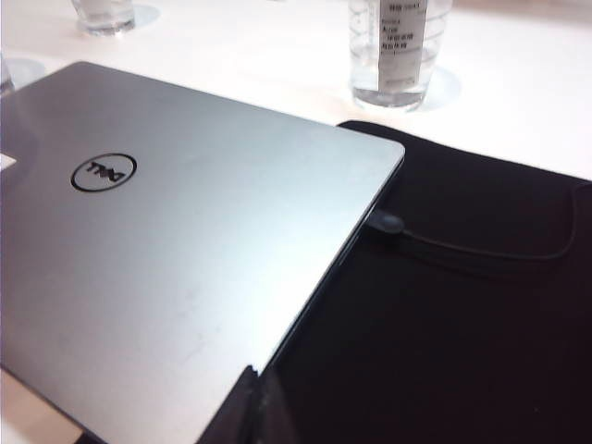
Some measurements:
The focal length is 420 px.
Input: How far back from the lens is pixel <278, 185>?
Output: around 255 mm
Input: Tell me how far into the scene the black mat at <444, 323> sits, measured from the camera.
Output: around 204 mm
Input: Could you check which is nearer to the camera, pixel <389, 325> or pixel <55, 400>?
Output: pixel <55, 400>
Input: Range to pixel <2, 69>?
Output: around 431 mm
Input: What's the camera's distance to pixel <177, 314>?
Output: around 193 mm
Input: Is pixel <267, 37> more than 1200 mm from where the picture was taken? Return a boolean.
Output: false
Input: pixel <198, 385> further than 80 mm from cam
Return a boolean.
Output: true
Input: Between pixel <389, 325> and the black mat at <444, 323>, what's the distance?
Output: around 26 mm
